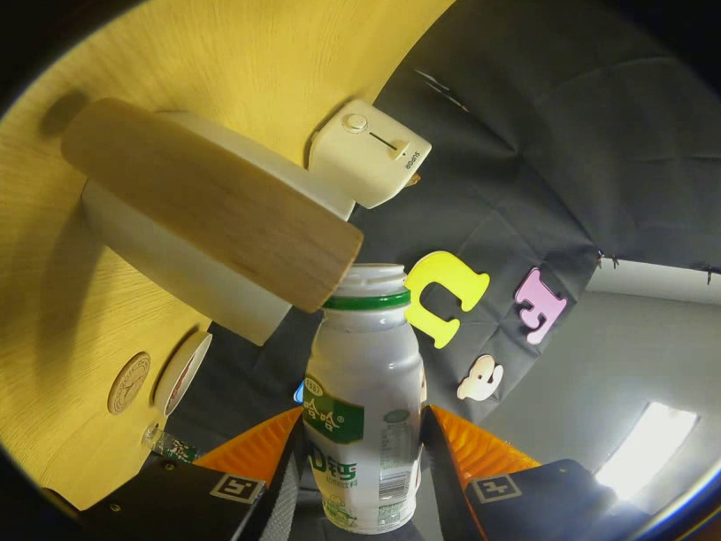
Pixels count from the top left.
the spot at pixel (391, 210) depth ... 100.2 cm.
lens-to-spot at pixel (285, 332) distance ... 90.2 cm.
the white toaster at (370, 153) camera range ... 49.7 cm.
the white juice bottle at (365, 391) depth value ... 9.6 cm.
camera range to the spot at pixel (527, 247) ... 122.5 cm.
